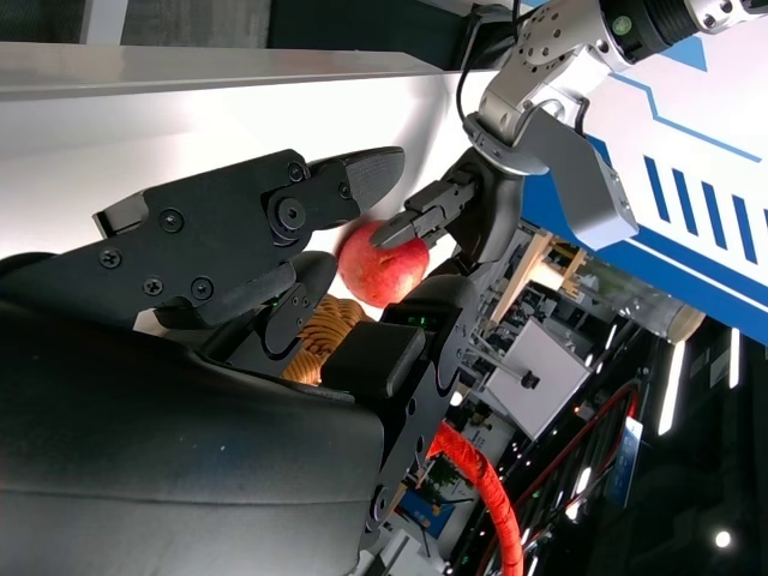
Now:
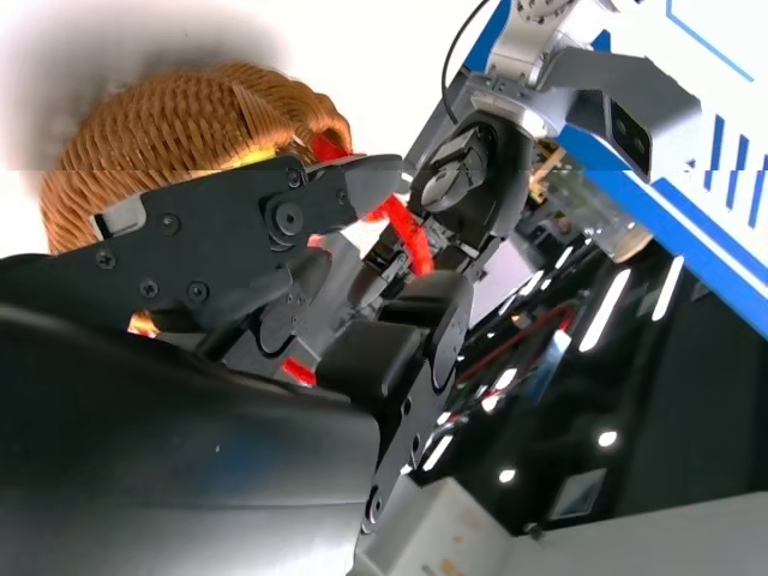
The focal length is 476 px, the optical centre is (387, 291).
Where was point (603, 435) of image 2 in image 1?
[716, 535]
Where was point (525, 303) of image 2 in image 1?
[583, 390]
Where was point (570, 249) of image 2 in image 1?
[614, 327]
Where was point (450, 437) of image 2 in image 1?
[536, 558]
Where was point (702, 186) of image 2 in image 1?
[747, 256]
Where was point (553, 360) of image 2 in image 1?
[631, 450]
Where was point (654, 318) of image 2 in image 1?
[731, 386]
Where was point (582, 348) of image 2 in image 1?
[660, 431]
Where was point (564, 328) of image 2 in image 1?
[632, 412]
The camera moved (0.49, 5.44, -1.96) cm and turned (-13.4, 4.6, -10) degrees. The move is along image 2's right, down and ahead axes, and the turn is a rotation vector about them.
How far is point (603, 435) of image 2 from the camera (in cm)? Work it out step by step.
Same point in image 1: (716, 535)
Lens distortion: small
Without the rotation = (716, 535) rotated by (13.4, -4.6, 10) degrees = (605, 442)
Parallax in y = 442 - 435 = 7 px, too small to triangulate
Depth by eye ~ 399.3 cm
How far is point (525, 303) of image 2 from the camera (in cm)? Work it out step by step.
Same point in image 1: (583, 390)
Lens distortion: small
Without the rotation = (583, 390) rotated by (13.4, -4.6, 10) degrees = (526, 304)
Parallax in x = 526 - 525 = 1 px, too small to triangulate
Depth by eye ~ 587.9 cm
